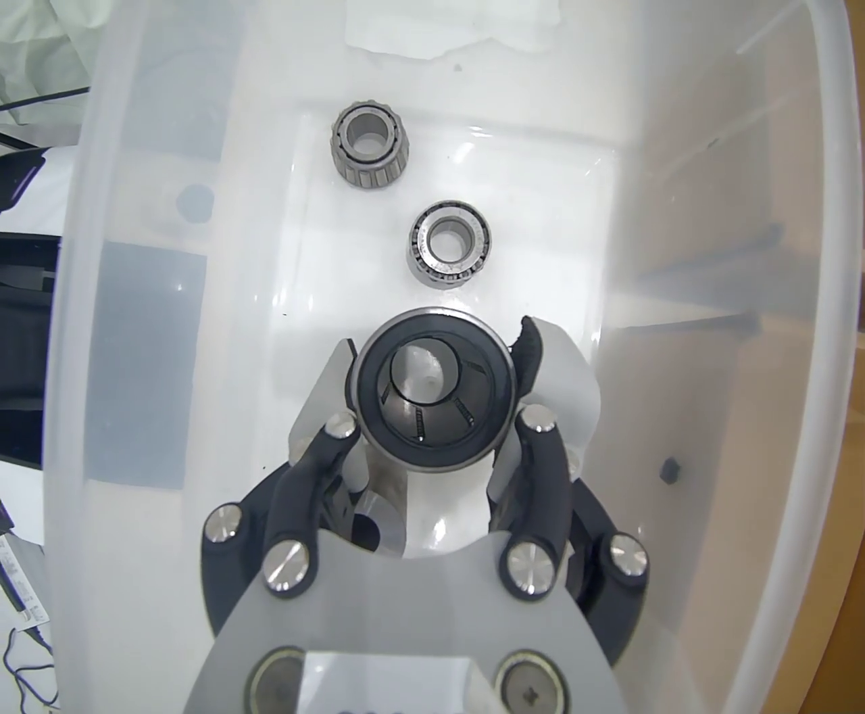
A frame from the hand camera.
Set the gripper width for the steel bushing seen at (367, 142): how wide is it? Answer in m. 0.036 meters
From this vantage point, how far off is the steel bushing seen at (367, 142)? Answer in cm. 15.4 centimeters
